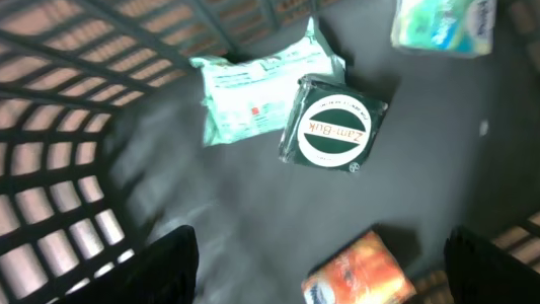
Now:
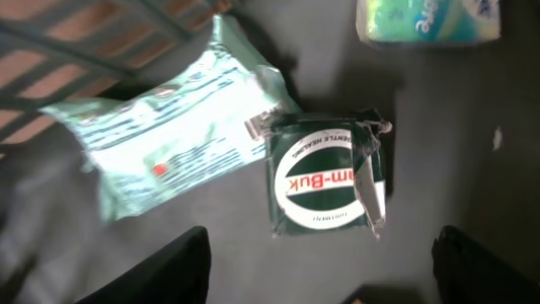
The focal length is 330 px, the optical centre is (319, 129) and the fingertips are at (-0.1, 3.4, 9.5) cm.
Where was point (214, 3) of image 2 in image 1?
[302, 9]
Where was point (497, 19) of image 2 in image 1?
[490, 41]
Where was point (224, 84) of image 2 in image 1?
[310, 62]
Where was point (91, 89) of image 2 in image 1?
[218, 52]
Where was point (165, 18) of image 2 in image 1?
[273, 14]
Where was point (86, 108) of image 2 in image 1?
[220, 61]
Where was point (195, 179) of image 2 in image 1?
[274, 125]
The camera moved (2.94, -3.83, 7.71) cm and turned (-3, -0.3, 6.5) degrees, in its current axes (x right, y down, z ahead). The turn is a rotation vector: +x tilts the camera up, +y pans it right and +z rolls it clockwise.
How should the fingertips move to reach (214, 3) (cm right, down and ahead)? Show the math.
In image 1: (302, 9)
Lens distortion: small
With the camera's turn undone = (302, 9) rotated by (3, 0.3, -6.5) degrees = (289, -8)
Shift in x = 289 - 214 = 75 px
Pixels from centre = 289 - 319 = -30 px
Depth = (focal length * move right - pixels from centre * move ahead) / shift = (330 * 2.94 - (-30) * 7.71) / 75 = (970.2 - (-231.3)) / 75 = 1201.5 / 75 = 16.0 cm
Right of the camera = (x - centre x) * depth / focal length = (214 - 319) * 16.0 / 330 = -5.1 cm
Down from the camera = (y - centre y) * depth / focal length = (3 - 129) * 16.0 / 330 = -6.1 cm
From the fingertips = (right, down, depth) - fingertips = (-5.1, -6.1, 16.0) - (-0.1, 3.4, 9.5) = (-5.0, -9.5, 6.5) cm
Between the fingers? no
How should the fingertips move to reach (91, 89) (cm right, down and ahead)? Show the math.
In image 1: (218, 52)
Lens distortion: small
With the camera's turn undone = (218, 52) rotated by (3, 0.3, -6.5) degrees = (209, 46)
Shift in x = 209 - 91 = 118 px
Pixels from centre = 209 - 319 = -110 px
Depth = (focal length * move right - pixels from centre * move ahead) / shift = (330 * 2.94 - (-110) * 7.71) / 118 = (970.2 - (-848.1)) / 118 = 1818.3 / 118 = 15.4 cm
Right of the camera ≈ -10.8 cm
Down from the camera ≈ -1.9 cm
From the fingertips = (right, down, depth) - fingertips = (-10.8, -1.9, 15.4) - (-0.1, 3.4, 9.5) = (-10.7, -5.3, 5.9) cm
Between the fingers? no
